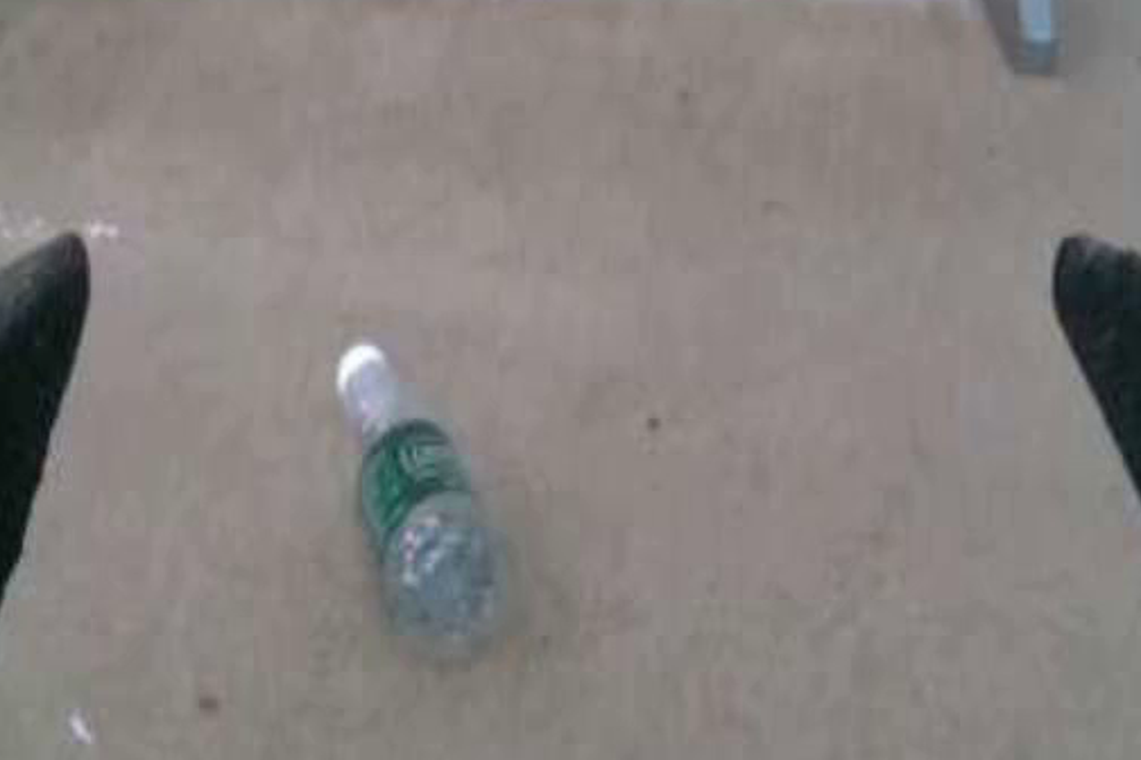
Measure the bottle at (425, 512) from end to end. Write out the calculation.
True size: about 16.6 cm
Edge pixels: (381, 350), (464, 656)
Size in the image = sqrt((464 - 381)^2 + (656 - 350)^2) = 317 px
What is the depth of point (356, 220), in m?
0.816
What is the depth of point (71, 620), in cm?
56.1
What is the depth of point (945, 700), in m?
0.511
